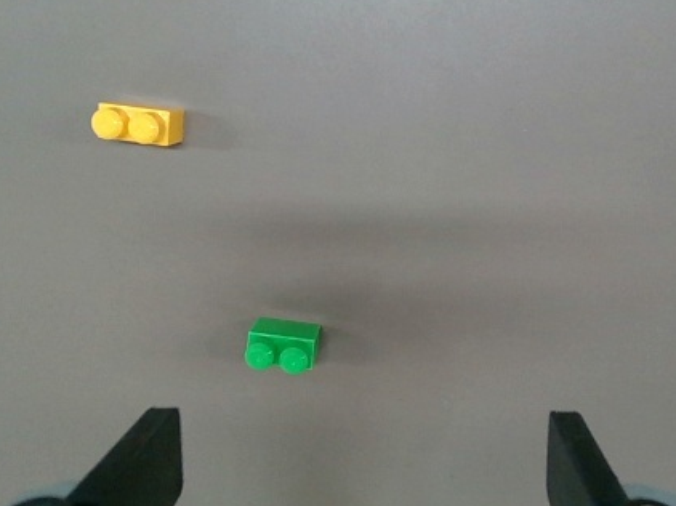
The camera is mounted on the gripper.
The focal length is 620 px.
1. how far forward must the claw go to be level with the yellow block
Use centimeters. Roughly is fine. Leave out the unit.
38
2. Where does the yellow block sit, left or right, with respect to the gripper?
left
3. wrist cam says up or down from the gripper's centerline for the yellow block?
up
